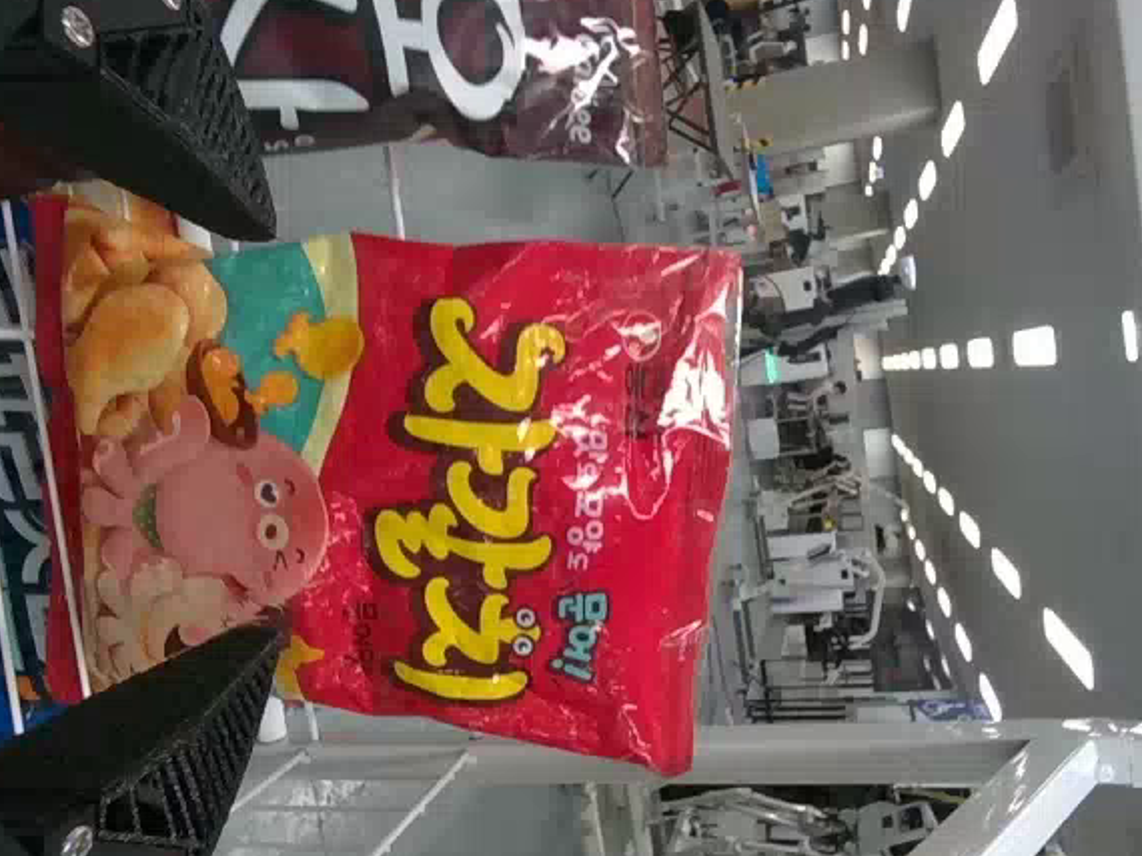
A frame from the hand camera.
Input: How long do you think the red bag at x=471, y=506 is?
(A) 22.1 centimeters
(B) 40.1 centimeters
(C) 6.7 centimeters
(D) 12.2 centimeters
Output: (A) 22.1 centimeters
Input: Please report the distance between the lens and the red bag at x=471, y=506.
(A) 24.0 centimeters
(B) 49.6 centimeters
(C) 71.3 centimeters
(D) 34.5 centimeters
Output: (A) 24.0 centimeters
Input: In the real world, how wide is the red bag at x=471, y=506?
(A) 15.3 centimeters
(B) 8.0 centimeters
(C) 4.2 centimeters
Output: (A) 15.3 centimeters
